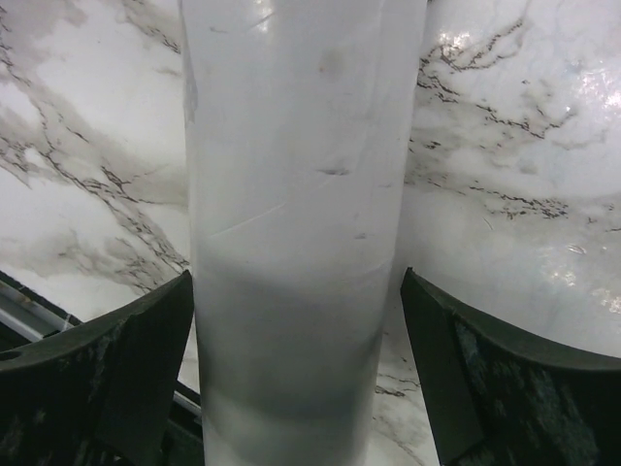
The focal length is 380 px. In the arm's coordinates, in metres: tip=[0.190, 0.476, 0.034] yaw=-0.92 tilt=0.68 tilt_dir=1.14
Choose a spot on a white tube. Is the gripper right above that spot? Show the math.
White tube: pixel (300, 243)
Spot straight below the gripper: (297, 285)
Error right in the picture: about 0.015 m
Error up in the picture: about 0.028 m
Picture right, in the arm's axes = (cos(yaw), sin(yaw)) = (cos(-0.92), sin(-0.92)) = (0.606, -0.796)
Picture up, in the arm's axes = (-sin(yaw), cos(yaw)) = (0.796, 0.606)
Move = error right * picture right + error up * picture up = 0.015 * (0.606, -0.796) + 0.028 * (0.796, 0.606) = (0.031, 0.005) m
Target = tip + move = (0.190, 0.476) + (0.031, 0.005) = (0.221, 0.481) m
Distance to move = sqrt(0.031^2 + 0.005^2) = 0.031 m
Lined up (within 0.02 m)? 0.031 >= 0.02, so no
